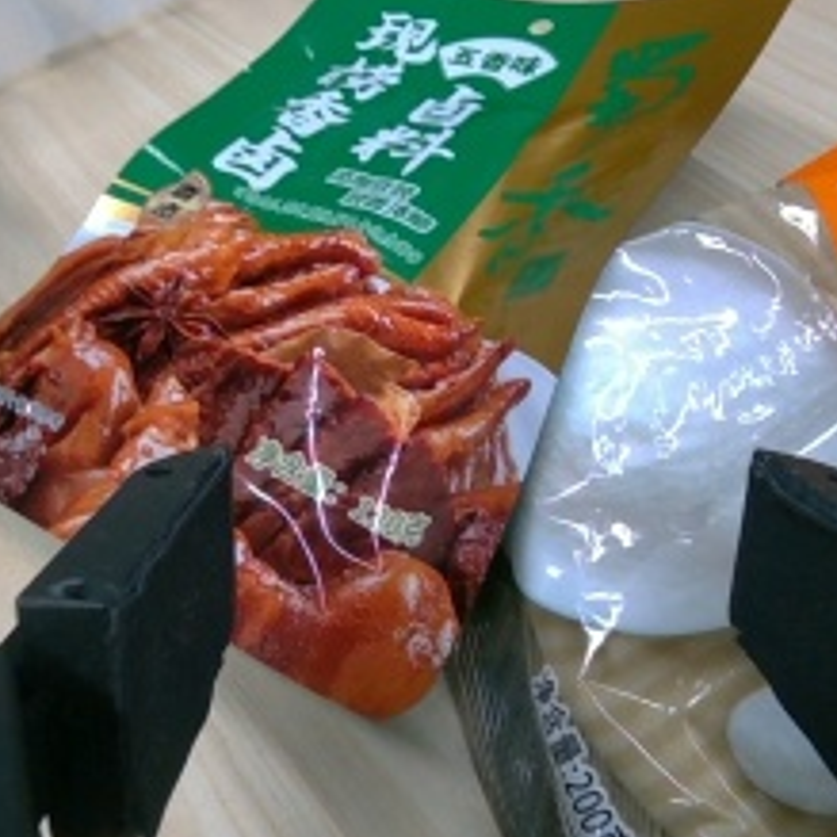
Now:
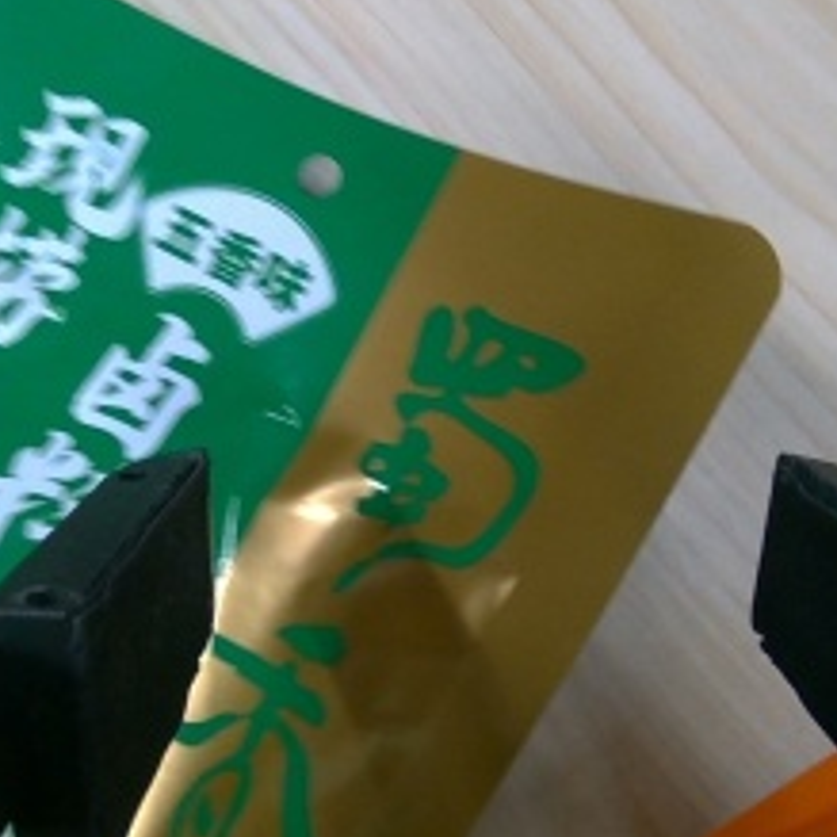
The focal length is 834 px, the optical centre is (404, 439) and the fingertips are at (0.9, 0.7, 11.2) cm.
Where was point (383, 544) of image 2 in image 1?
[605, 132]
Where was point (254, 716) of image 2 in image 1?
[532, 220]
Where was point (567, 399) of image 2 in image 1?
[705, 47]
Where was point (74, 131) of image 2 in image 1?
[396, 26]
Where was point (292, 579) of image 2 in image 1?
[553, 157]
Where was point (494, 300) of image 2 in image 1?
[653, 37]
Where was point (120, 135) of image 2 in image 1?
[422, 25]
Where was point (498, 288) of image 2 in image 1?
[654, 33]
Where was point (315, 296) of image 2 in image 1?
[545, 66]
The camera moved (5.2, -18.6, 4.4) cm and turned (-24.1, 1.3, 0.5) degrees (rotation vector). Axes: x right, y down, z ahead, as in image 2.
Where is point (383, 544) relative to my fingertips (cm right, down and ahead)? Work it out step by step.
In image 1: (605, 132)
Lens distortion: small
Corrected for the turn = (605, 132) rotated by (24.1, -1.3, -0.5) degrees = (639, -374)
Parallax in y = -374 - 544 = -918 px
Pixels from centre = -374 - 439 = -813 px
Depth = (focal length * move down - pixels from centre * move ahead) / parallax = (834 * (-18.6) - (-813) * 4.4) / (-918) = (-15512.4 - (-3577.2)) / (-918) = -11935.2 / (-918) = 13.0 cm
Right of the camera = (x - centre x) * depth / focal length = (383 - 404) * 13.0 / 834 = -0.3 cm
Down from the camera = (y - centre y) * depth / focal length = (544 - 439) * 13.0 / 834 = 1.6 cm
From the fingertips = (right, down, depth) - fingertips = (-0.3, 1.6, 13.0) - (0.9, 0.7, 11.2) = (-1.2, 0.9, 1.8) cm
Is that point where the fingertips would close? maybe
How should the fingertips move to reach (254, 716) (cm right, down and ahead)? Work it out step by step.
In image 1: (532, 220)
Lens distortion: small
Corrected for the turn = (532, 220) rotated by (24.1, -1.3, -0.5) degrees = (537, -231)
Parallax in y = -231 - 716 = -947 px
Pixels from centre = -231 - 439 = -670 px
Depth = (focal length * move down - pixels from centre * move ahead) / parallax = (834 * (-18.6) - (-670) * 4.4) / (-947) = (-15512.4 - (-2948)) / (-947) = -12564.4 / (-947) = 13.3 cm
Right of the camera = (x - centre x) * depth / focal length = (254 - 404) * 13.3 / 834 = -2.4 cm
Down from the camera = (y - centre y) * depth / focal length = (716 - 439) * 13.3 / 834 = 4.4 cm
From the fingertips = (right, down, depth) - fingertips = (-2.4, 4.4, 13.3) - (0.9, 0.7, 11.2) = (-3.3, 3.7, 2.1) cm
Is that point where the fingertips would close? no
